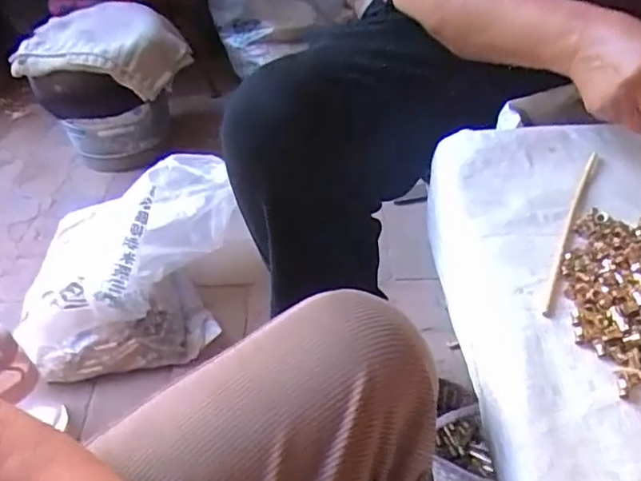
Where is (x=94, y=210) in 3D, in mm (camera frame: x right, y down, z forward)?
(-402, -53, 1019)

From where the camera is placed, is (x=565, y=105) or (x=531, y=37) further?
(x=565, y=105)

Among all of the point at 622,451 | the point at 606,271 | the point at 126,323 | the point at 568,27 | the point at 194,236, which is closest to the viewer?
the point at 622,451

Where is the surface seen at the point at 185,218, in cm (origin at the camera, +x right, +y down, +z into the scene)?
(-22.4, -3.6, 94.6)

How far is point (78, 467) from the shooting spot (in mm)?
289

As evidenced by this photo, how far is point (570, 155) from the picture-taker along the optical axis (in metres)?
0.564

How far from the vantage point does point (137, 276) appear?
88.3cm

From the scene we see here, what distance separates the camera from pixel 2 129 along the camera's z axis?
1.460 metres

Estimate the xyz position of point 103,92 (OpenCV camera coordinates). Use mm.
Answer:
(-421, -288, 1109)

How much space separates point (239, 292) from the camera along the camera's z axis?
1.030m

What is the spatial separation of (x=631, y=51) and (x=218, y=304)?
2.472 ft

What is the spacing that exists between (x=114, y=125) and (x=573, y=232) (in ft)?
3.193

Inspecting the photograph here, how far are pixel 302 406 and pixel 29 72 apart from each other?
1.017 meters

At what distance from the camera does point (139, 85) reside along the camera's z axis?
107.6cm

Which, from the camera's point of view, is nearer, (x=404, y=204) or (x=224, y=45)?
(x=404, y=204)

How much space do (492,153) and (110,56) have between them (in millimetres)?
762

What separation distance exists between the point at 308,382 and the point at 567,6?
425 mm

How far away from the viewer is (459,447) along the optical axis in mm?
768

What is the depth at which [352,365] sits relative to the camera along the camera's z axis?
0.341 metres

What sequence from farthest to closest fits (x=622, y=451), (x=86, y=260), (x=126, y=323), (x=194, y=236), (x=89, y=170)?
(x=89, y=170)
(x=86, y=260)
(x=194, y=236)
(x=126, y=323)
(x=622, y=451)

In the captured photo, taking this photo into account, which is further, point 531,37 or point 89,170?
point 89,170

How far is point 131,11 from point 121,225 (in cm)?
47.8

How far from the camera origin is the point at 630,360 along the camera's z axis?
38.8 cm
